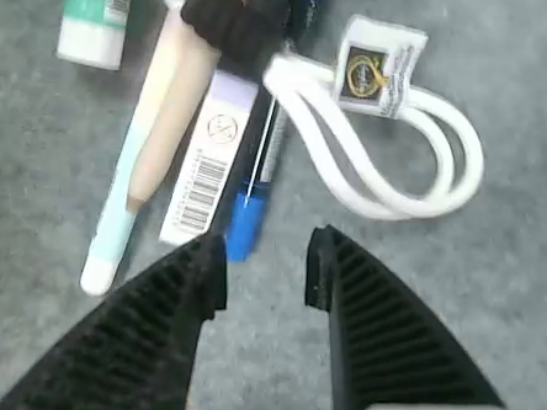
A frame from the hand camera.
Say whether the spot at pixel (48, 409) sits closer to the lens than the tag located at (377, 70) does. (Y/N) Y
Looking at this photo, what's the depth of the spot at pixel (22, 65), in centimetres? ~19.2 centimeters
Let me know the depth of the black toggle located at (221, 11). (Unit: centimetres) ~15.8 centimeters
At what distance from the camera does the spot at pixel (368, 347) appear, in centimetres? ~9.6 centimeters
I want to know how far the spot at pixel (489, 269) is from the camera. (Unit: centimetres) ~21.4 centimeters
What's the z-distance of the spot at pixel (94, 244) from the camera, in centimetres? ~20.0 centimeters
Camera distance of the spot at pixel (33, 37), in centimetres? ~19.0 centimeters
Work out how far the spot at pixel (471, 139) is from the camera's viewpoint. (Unit: centimetres) ~19.1 centimeters
